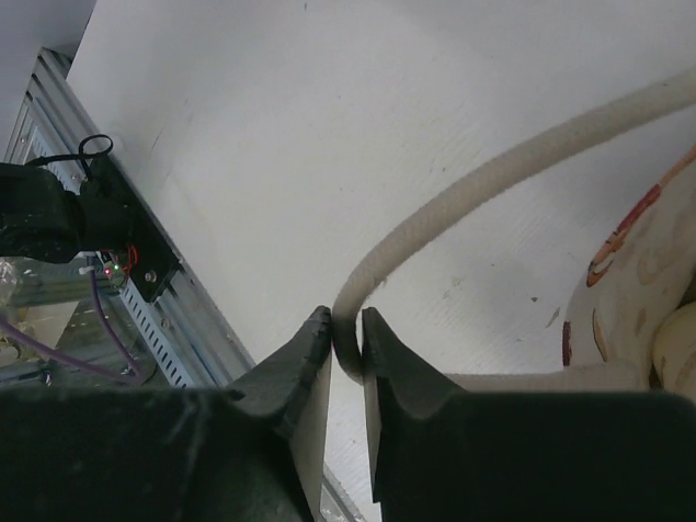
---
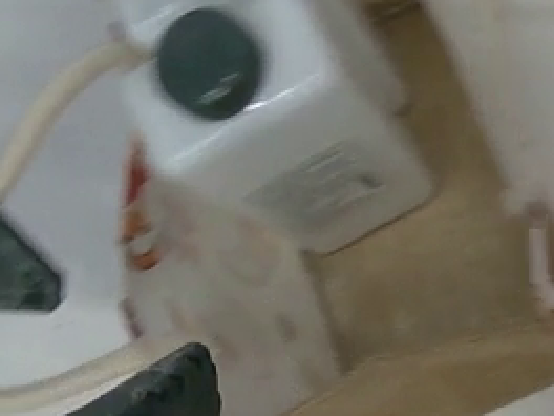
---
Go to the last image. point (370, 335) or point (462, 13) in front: point (462, 13)
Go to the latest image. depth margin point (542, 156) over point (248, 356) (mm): 55
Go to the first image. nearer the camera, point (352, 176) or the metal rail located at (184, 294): point (352, 176)
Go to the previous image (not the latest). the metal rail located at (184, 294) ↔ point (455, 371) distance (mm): 298
